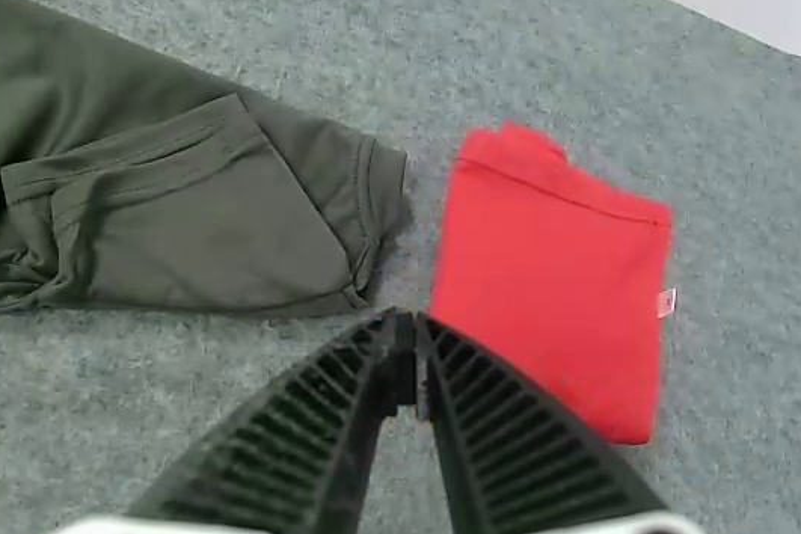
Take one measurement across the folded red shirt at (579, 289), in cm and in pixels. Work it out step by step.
Real size ≈ 15.0 cm
Opposite edges: (444, 211), (659, 336)
Size in pixels = √((659 − 444)² + (336 − 211)²) = 249 px
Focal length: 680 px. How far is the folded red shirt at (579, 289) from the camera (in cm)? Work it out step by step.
Distance from the camera = focal length × real size / size in pixels = 680 × 15.0 / 249 = 41.0 cm
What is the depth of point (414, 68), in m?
0.451
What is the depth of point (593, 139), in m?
0.506
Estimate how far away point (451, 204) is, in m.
0.398
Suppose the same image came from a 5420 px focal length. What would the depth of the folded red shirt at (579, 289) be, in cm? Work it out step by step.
Distance from the camera = focal length × real size / size in pixels = 5420 × 15.0 / 249 = 326.5 cm
